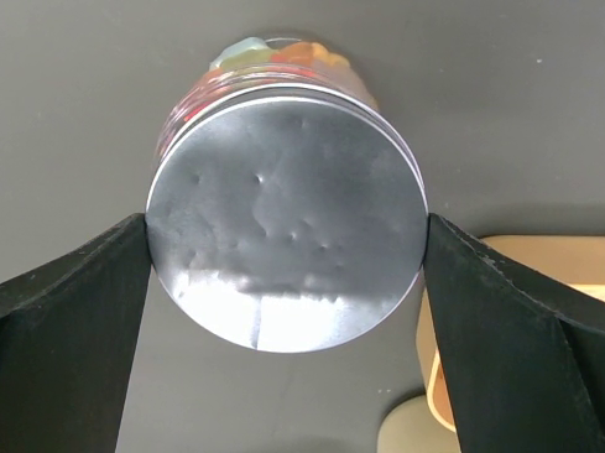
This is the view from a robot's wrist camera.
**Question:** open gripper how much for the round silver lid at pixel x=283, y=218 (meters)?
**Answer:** 0.08

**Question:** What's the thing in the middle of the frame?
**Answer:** A clear jar with a silver lid

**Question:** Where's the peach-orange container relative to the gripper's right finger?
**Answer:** It's next to and partly behind the right finger, at the lower right.

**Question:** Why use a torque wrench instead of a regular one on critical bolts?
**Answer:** It lets you tighten to a set torque, so the bolt isn't left loose or overtightened.

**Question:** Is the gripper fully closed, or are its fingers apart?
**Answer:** It's open, with the fingers apart on either side of what it's holding.

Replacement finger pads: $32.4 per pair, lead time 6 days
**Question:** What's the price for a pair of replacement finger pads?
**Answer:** $32.4 per pair

